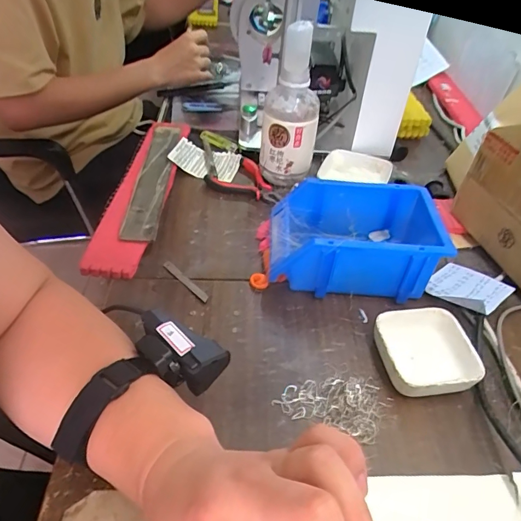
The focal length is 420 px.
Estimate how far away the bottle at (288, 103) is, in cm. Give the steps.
Edges: (300, 20), (284, 186)
Real size ≈ 22.5 cm
Size in pixels = √((300 − 284)² + (186 − 20)²) = 167 px
Distance from the camera = focal length × real size ÷ size in pixels = 420 × 22.5 ÷ 167 = 56.6 cm
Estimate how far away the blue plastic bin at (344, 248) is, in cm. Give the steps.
Edges: (269, 239), (456, 250)
Real size ≈ 21.4 cm
Size in pixels = √((456 − 269)² + (250 − 239)²) = 187 px
Distance from the camera = focal length × real size ÷ size in pixels = 420 × 21.4 ÷ 187 = 48.1 cm
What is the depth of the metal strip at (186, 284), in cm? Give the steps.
Edges: (164, 262), (207, 301)
Real size ≈ 6.4 cm
Size in pixels = √((207 − 164)² + (301 − 262)²) = 58 px
Distance from the camera = focal length × real size ÷ size in pixels = 420 × 6.4 ÷ 58 = 46.3 cm
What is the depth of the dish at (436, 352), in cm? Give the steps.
Edges: (379, 355), (479, 355)
Real size ≈ 9.6 cm
Size in pixels = 479 − 379 = 100 px
Distance from the camera = focal length × real size ÷ size in pixels = 420 × 9.6 ÷ 100 = 40.3 cm
